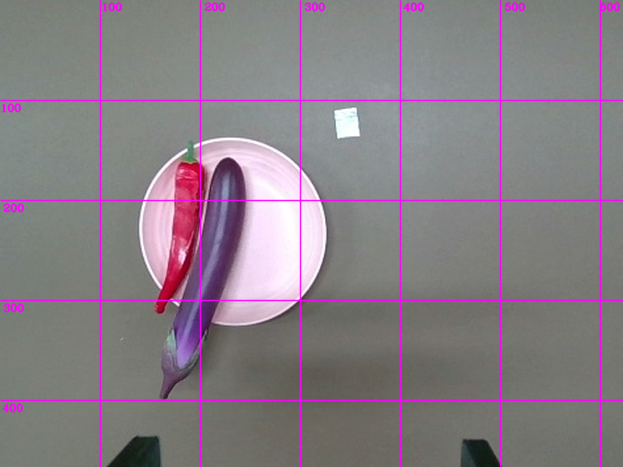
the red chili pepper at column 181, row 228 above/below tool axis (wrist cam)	6.0cm up
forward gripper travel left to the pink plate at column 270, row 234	39.2cm
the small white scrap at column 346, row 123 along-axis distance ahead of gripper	39.2cm
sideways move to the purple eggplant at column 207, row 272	12.5cm to the left
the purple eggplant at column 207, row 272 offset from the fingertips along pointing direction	33.9cm
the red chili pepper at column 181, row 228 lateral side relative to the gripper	left
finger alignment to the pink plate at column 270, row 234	7.1cm to the left and 5.3cm up
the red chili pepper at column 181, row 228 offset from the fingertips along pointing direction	37.1cm
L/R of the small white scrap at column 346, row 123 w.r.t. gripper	right
